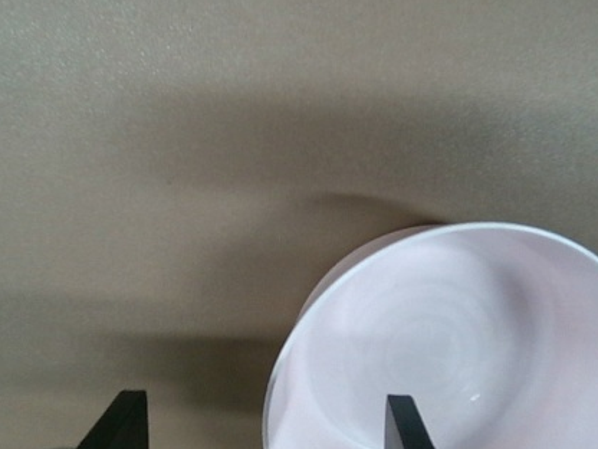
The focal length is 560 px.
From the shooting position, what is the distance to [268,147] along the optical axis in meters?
0.183

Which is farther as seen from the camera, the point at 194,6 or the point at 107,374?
the point at 107,374

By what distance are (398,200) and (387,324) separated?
0.143 ft

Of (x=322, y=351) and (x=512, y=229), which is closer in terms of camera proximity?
(x=512, y=229)

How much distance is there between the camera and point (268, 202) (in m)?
0.187

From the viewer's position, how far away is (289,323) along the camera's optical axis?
0.198 meters

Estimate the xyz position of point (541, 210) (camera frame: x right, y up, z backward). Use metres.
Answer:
(0.086, 0.005, -0.198)

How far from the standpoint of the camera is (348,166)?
0.187 meters

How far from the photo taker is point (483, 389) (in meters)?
0.206

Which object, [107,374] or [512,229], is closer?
[512,229]

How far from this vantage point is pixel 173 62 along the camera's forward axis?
6.89 inches

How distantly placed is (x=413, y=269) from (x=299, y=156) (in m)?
0.055

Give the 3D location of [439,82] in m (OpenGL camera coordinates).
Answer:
(0.046, 0.047, -0.184)

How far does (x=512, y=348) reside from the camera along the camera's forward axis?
0.662 feet

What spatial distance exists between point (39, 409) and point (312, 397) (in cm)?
9.7

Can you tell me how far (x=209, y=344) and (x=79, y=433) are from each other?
0.058 metres

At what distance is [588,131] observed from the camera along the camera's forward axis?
192 mm

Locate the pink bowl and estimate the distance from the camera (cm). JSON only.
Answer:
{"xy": [483, 351], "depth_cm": 20.2}
